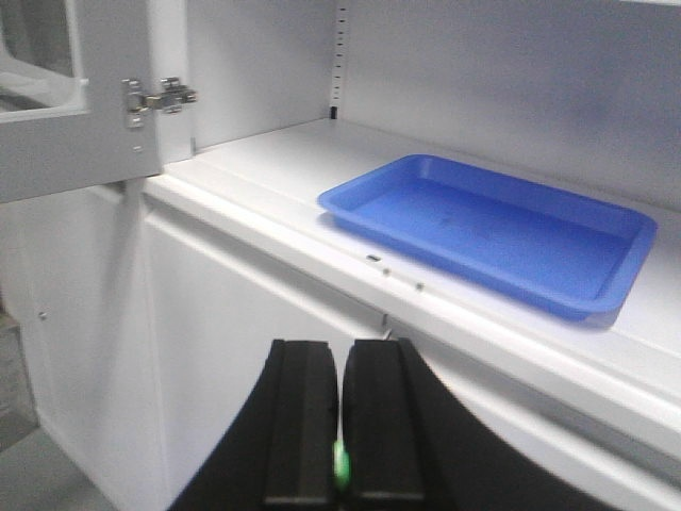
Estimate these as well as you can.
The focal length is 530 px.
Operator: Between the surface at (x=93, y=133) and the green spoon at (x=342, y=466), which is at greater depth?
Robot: The surface at (x=93, y=133) is further.
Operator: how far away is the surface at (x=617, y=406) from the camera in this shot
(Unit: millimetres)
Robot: The camera is 387 millimetres from the surface at (x=617, y=406).
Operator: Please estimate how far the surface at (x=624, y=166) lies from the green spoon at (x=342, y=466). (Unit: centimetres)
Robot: It's about 78.9 centimetres.
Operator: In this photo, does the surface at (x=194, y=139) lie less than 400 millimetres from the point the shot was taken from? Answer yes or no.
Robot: no
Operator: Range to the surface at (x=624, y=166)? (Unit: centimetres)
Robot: Approximately 74.8 centimetres.
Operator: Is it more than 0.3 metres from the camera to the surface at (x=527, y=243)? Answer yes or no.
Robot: yes
